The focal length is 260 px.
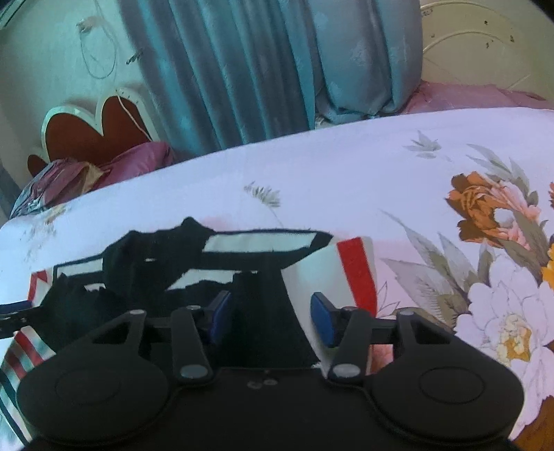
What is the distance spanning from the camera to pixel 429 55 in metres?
0.99

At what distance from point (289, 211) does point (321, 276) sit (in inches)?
3.89

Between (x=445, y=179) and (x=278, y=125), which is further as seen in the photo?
(x=278, y=125)

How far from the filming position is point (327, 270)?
18.4 cm

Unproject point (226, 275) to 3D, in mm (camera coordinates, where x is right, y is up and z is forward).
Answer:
(-44, -43, 218)

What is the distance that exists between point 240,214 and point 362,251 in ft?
0.47

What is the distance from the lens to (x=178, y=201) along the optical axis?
0.33 m

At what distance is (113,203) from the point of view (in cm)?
39.0

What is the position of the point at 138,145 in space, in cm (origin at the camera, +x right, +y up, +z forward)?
(-86.7, 51.5, 141.1)

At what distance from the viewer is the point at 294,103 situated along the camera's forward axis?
49.66 inches

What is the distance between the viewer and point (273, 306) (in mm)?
170

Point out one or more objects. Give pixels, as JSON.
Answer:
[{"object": "garment", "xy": [263, 313]}]

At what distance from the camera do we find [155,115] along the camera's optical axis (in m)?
1.30

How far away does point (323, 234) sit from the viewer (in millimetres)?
223

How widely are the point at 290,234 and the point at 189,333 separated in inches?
6.59

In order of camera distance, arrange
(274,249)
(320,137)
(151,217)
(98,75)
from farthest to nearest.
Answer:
(98,75), (320,137), (151,217), (274,249)

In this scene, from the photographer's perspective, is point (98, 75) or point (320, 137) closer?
point (320, 137)

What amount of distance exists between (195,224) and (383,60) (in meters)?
1.23
